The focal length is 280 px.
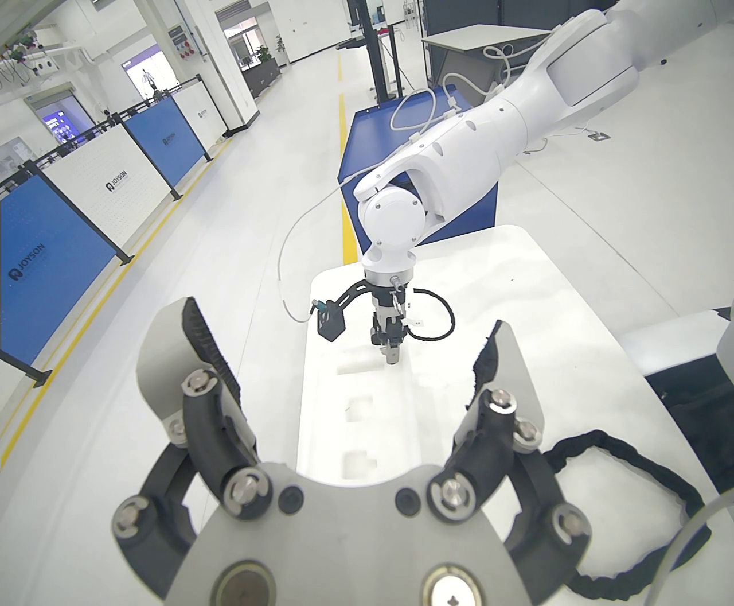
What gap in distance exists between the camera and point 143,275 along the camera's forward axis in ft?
8.500

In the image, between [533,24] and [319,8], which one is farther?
[319,8]

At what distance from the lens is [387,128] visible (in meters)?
0.940

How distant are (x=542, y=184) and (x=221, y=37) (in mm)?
6105

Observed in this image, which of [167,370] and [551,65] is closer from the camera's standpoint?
[167,370]

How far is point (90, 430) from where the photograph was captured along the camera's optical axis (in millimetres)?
1475

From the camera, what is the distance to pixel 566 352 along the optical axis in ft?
1.560

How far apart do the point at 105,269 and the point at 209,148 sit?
3086 millimetres

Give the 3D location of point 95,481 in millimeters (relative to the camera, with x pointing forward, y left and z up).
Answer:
(1237, 1256, -854)

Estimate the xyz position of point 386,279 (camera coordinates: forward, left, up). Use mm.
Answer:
(383, -49, 40)

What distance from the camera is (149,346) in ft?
0.283

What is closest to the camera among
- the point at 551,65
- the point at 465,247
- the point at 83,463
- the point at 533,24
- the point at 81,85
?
the point at 551,65

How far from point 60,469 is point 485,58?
3.761 metres

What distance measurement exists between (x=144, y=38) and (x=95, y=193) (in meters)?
4.108

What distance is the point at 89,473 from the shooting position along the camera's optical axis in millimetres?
1282

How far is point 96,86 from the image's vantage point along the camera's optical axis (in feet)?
14.650

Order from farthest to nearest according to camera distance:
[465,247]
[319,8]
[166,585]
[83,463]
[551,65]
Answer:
[319,8] → [83,463] → [465,247] → [551,65] → [166,585]

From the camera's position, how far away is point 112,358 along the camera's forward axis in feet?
6.119

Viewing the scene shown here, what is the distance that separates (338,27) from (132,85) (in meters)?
4.315

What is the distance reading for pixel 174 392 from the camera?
85mm

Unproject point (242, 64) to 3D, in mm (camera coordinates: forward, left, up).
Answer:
(5699, 2371, 5323)

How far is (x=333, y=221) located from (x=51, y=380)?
2495mm

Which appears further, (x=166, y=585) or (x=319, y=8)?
(x=319, y=8)
